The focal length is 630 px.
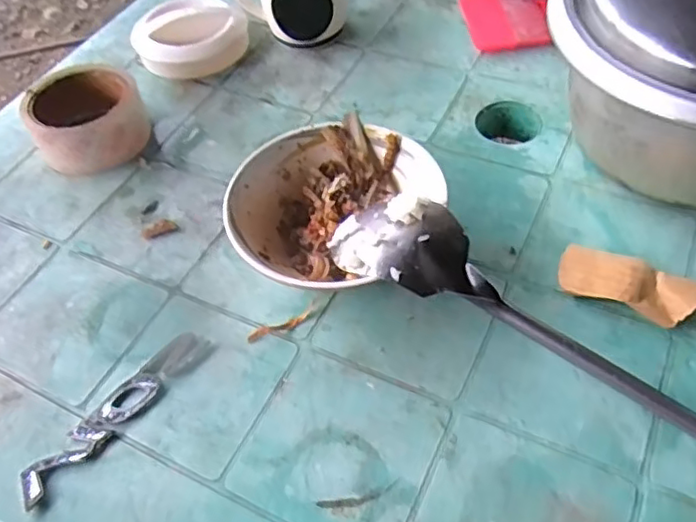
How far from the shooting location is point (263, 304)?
0.434 meters

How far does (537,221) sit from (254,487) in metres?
0.273

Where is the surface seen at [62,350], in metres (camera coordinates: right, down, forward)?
(-0.192, 0.060, 0.422)

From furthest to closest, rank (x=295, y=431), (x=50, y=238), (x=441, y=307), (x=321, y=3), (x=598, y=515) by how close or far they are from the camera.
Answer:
(x=321, y=3), (x=50, y=238), (x=441, y=307), (x=295, y=431), (x=598, y=515)

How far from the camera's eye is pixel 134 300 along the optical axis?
448mm

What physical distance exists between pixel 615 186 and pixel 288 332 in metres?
0.272

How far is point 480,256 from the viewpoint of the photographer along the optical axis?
1.475 feet

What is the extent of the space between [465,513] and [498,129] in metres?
0.356

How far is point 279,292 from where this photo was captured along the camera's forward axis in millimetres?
440

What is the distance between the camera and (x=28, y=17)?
2077mm

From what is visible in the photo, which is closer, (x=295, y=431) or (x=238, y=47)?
(x=295, y=431)

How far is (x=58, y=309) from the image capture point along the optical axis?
442 mm

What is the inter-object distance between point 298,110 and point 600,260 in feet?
0.954

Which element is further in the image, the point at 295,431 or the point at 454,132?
the point at 454,132

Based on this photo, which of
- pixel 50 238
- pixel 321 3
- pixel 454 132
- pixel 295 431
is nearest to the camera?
pixel 295 431

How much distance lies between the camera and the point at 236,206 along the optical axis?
1.425 feet

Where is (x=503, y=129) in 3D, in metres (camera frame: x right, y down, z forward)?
(0.142, -0.120, 0.575)

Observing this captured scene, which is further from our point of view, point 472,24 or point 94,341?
point 472,24

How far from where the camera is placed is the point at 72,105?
541 mm

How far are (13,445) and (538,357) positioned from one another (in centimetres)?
32.8

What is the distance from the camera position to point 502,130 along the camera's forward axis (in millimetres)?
576

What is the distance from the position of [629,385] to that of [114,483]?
0.302 metres

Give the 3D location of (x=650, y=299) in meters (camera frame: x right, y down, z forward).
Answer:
(0.194, 0.025, 0.402)
